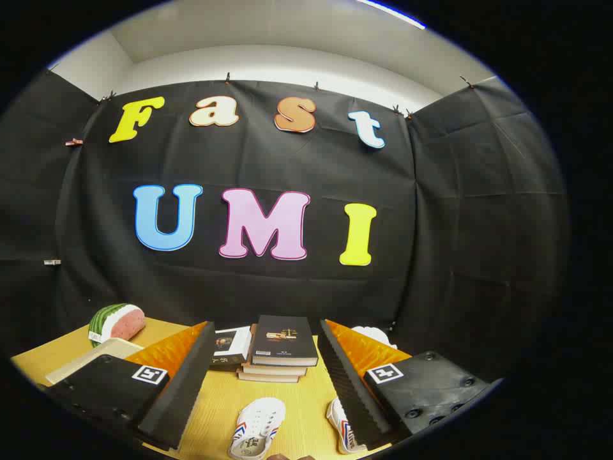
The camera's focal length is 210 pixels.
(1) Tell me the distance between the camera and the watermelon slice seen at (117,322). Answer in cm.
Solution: 37.2
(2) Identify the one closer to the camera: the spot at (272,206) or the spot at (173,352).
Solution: spot at (173,352)
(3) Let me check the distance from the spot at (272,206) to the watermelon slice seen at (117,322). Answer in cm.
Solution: 77.9
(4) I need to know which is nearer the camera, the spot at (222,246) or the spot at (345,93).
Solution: spot at (222,246)
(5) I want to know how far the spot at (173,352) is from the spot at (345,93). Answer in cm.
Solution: 145.4
